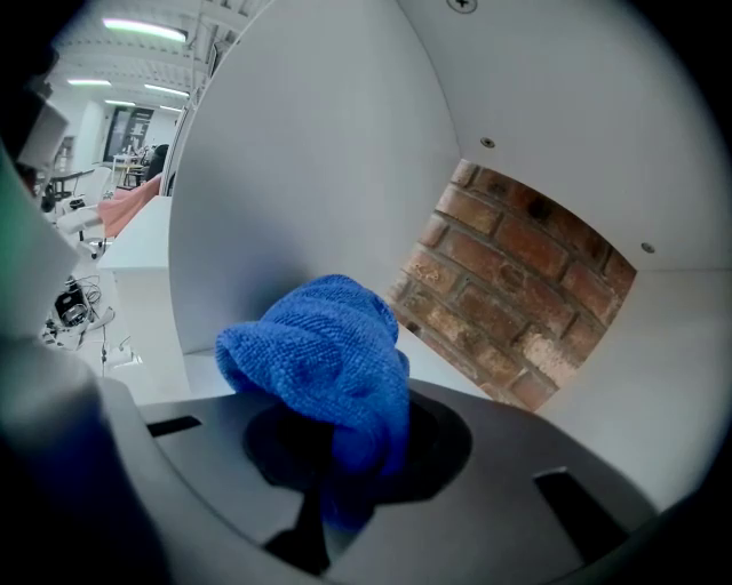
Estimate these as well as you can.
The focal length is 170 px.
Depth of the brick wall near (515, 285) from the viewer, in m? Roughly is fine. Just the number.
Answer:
0.21
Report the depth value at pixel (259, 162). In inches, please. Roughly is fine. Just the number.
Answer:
2
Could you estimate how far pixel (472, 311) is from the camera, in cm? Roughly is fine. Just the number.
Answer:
25
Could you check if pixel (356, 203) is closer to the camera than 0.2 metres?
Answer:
yes
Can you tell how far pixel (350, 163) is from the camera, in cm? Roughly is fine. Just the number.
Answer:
8
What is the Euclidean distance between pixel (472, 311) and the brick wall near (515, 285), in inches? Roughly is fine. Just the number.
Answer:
3
